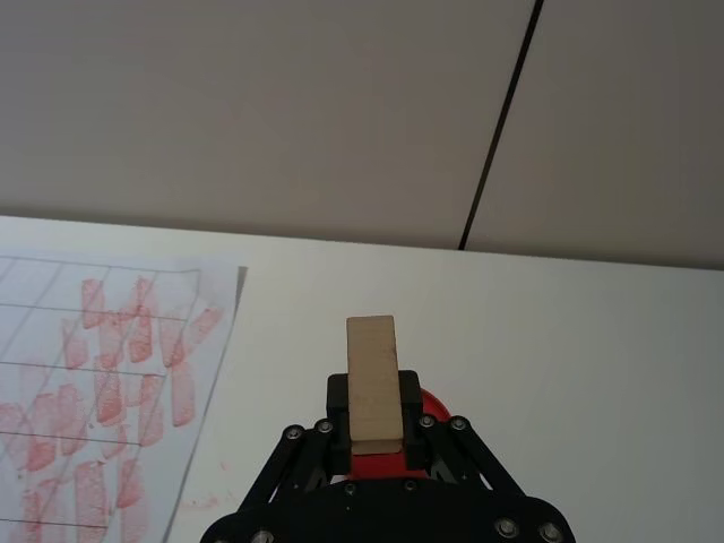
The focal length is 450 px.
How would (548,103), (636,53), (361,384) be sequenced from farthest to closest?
(548,103) > (636,53) > (361,384)

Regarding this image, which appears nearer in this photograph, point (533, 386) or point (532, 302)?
point (533, 386)

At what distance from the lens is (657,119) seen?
0.254m

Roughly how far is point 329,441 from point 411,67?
0.197 metres

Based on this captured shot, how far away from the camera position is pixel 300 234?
35.1 centimetres

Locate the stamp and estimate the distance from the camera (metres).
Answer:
[373,379], 0.164 metres

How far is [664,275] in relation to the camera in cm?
32.8

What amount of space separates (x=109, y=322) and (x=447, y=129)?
0.245 metres

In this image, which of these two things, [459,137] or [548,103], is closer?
[548,103]

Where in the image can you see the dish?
[430, 403]

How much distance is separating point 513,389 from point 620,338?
9.0cm

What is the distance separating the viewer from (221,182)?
318 millimetres

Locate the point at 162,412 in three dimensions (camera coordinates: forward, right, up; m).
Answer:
(0.251, -0.112, -0.080)

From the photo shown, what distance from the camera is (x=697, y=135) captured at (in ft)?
0.853

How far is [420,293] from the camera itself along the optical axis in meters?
0.311

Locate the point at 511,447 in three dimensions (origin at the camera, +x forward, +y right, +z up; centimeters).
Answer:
(25.2, 8.7, -10.0)

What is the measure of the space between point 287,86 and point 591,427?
268 millimetres

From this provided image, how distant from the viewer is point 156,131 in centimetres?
28.8

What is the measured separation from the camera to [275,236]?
336 mm
